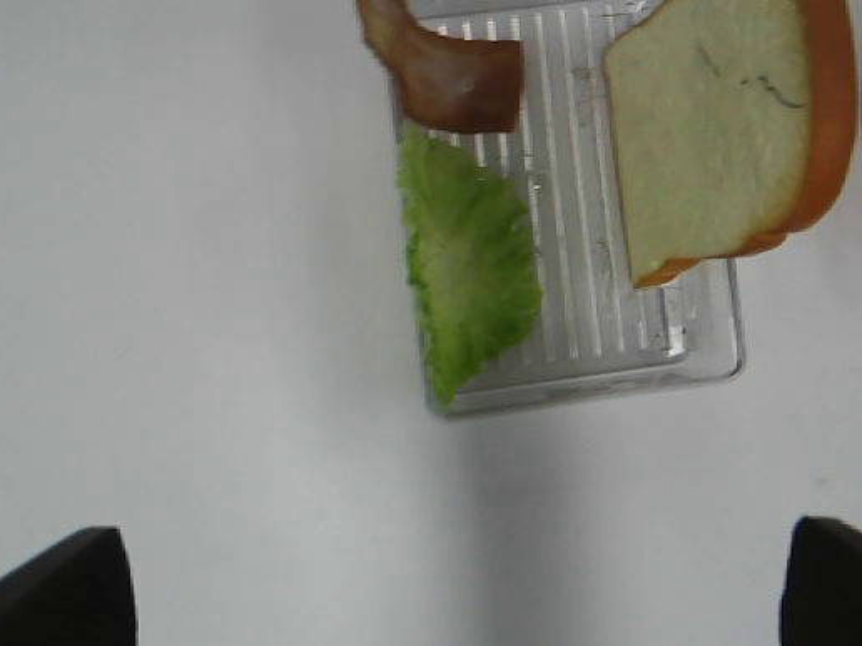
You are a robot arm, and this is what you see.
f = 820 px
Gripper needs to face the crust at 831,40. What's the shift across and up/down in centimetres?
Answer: That's 11.4 cm to the right and 7.5 cm up.
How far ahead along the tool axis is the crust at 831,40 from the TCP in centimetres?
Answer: About 16.5 cm.
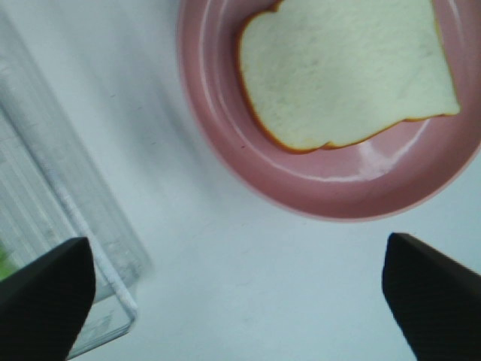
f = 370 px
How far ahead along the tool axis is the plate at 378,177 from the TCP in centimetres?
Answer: About 13.5 cm.
